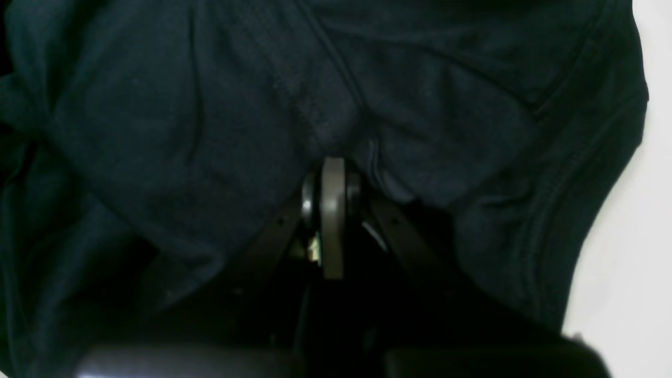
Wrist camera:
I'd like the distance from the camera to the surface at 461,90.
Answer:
I'd estimate 5.0 in.
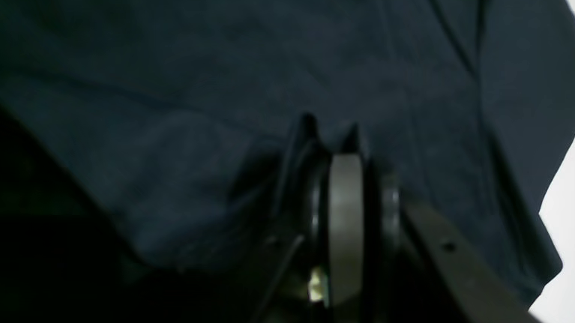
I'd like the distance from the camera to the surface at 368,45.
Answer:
I'd estimate 8.9 in.
